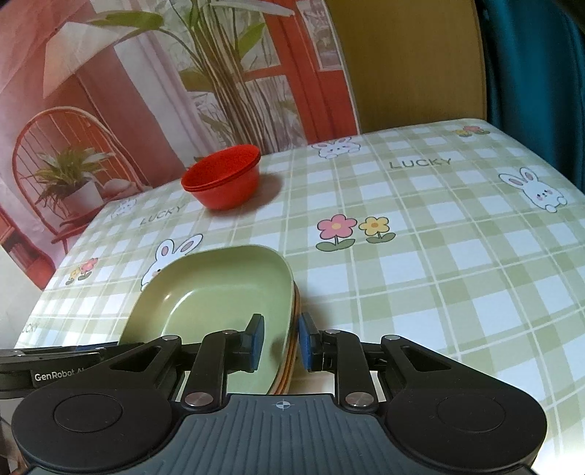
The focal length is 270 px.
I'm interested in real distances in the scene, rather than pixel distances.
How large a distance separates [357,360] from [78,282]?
477 millimetres

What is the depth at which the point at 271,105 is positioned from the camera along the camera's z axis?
0.473 m

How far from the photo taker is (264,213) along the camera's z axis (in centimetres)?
34.4

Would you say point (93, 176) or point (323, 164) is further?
point (93, 176)

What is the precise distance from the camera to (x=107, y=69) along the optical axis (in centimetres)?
37.8

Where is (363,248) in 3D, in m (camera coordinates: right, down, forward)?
(0.081, -0.008, 0.250)

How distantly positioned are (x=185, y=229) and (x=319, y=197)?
0.192 meters

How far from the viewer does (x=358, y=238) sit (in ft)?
0.854

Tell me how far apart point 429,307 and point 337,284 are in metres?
0.081

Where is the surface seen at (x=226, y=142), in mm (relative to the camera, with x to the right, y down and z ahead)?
(-112, -246, 547)

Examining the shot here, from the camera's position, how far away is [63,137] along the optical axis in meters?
0.471

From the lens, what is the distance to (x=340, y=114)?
1.552 ft

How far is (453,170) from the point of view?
292 mm

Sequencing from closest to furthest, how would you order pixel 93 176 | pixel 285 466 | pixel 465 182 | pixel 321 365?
1. pixel 285 466
2. pixel 321 365
3. pixel 465 182
4. pixel 93 176

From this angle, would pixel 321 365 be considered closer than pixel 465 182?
Yes

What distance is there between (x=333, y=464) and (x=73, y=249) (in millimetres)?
661

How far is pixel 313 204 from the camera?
32.7 cm

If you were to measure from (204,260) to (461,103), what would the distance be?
585 millimetres

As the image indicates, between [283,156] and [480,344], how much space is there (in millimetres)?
422

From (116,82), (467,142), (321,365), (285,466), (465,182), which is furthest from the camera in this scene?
(116,82)

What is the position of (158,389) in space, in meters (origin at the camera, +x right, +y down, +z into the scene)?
(-0.031, 0.034, 0.060)

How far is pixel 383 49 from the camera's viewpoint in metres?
0.374

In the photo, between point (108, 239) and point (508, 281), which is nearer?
point (508, 281)
